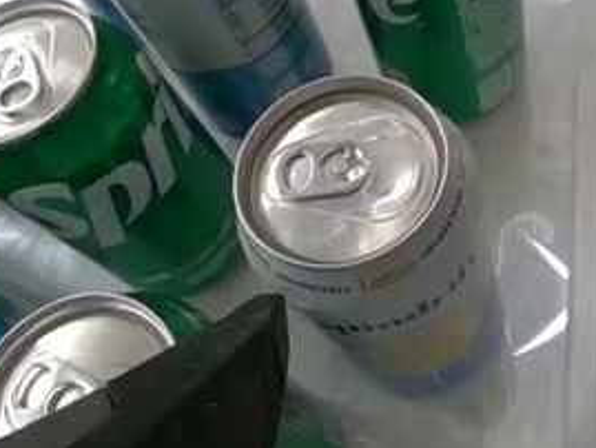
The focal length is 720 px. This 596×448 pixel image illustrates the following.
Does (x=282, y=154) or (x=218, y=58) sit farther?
(x=218, y=58)

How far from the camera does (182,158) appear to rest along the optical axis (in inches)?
10.09

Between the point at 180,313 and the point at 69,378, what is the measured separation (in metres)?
0.028

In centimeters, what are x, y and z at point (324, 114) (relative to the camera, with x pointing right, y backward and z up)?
(0.8, -19.0, 2.9)

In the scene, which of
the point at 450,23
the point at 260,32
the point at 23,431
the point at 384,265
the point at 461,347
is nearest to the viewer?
the point at 23,431

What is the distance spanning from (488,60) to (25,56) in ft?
0.525

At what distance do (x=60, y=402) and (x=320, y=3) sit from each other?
25.8 cm

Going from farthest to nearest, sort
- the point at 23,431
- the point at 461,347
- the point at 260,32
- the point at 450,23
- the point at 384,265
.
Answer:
1. the point at 260,32
2. the point at 450,23
3. the point at 461,347
4. the point at 384,265
5. the point at 23,431

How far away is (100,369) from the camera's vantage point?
0.179 meters

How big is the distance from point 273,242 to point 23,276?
212 mm

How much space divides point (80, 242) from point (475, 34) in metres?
0.157

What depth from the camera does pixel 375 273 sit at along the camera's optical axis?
172mm

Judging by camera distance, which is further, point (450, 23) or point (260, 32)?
point (260, 32)

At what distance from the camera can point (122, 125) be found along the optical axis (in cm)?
22.9

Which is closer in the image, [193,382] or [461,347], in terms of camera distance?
[193,382]

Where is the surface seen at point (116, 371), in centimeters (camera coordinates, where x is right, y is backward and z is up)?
(-4.1, -17.7, -3.4)

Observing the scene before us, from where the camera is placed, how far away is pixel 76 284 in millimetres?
344

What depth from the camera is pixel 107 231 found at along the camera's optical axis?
0.255 m

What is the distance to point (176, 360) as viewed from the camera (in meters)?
0.087

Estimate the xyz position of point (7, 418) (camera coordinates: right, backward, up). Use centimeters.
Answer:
(-6.5, -18.1, -4.4)

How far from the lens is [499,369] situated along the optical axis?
268 millimetres

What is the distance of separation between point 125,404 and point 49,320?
0.400ft

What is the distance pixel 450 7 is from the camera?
0.241m
